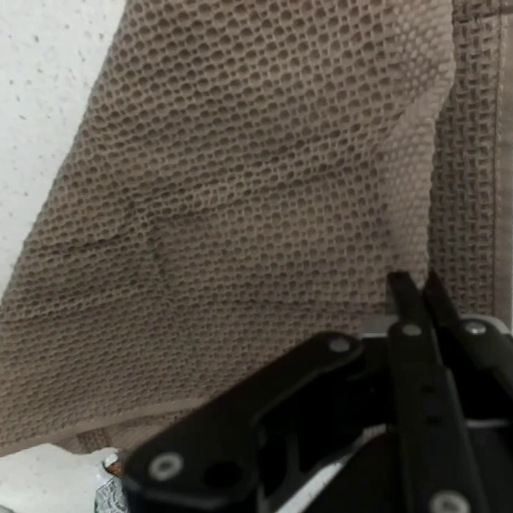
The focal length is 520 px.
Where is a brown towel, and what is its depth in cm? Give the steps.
Position in the image: (234, 216)
Opposite edges: (30, 233), (510, 233)
Apparent size = 510 − 30 = 480 px
Physical size ≈ 19.1 cm
Depth = focal length × physical size ÷ apparent size = 520 × 19.1 ÷ 480 = 20.7 cm
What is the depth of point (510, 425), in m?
0.095
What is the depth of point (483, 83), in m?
0.187
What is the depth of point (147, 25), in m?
0.184
